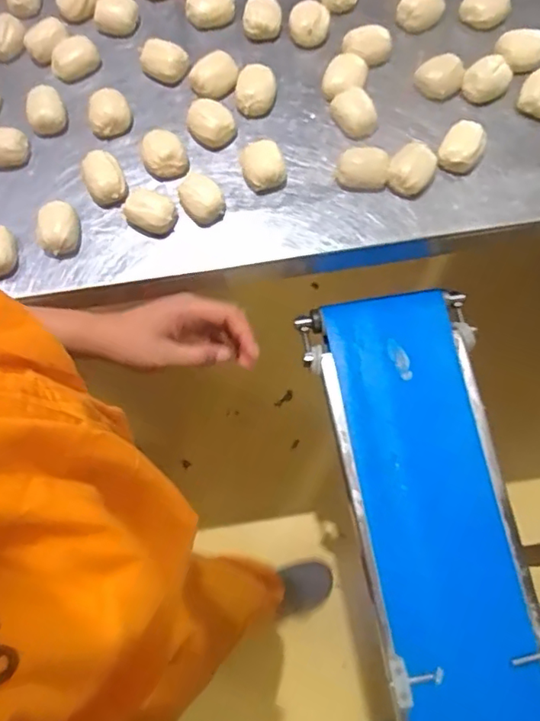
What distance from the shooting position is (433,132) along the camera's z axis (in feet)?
2.33

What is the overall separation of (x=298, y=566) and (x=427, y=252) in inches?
38.32

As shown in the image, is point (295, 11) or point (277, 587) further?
point (277, 587)

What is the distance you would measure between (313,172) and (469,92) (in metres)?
0.22

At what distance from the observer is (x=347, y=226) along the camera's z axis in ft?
2.17

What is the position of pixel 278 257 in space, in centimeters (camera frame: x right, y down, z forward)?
(0.9, -11.6, 65.8)

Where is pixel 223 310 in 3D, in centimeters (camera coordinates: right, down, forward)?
(-3.9, -4.0, 47.9)

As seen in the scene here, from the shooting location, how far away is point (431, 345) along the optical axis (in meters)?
0.72

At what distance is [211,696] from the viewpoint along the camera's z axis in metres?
0.90

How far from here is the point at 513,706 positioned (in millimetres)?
580

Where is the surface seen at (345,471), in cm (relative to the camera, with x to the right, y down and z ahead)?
(9.1, 13.4, 67.3)

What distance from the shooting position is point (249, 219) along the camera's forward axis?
0.68m

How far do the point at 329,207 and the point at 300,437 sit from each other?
881 mm

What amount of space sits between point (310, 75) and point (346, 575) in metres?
1.09

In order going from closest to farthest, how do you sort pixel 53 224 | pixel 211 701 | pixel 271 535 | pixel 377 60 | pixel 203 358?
pixel 203 358
pixel 53 224
pixel 377 60
pixel 211 701
pixel 271 535

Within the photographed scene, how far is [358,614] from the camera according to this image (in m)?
1.32

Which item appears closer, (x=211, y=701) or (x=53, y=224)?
(x=53, y=224)

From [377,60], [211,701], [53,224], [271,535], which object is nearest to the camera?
[53,224]

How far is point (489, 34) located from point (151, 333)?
61.7 cm

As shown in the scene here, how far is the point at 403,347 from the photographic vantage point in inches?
28.41

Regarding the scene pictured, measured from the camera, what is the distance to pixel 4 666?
0.647 feet

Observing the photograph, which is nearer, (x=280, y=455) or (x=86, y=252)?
(x=86, y=252)

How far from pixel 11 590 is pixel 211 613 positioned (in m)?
0.46
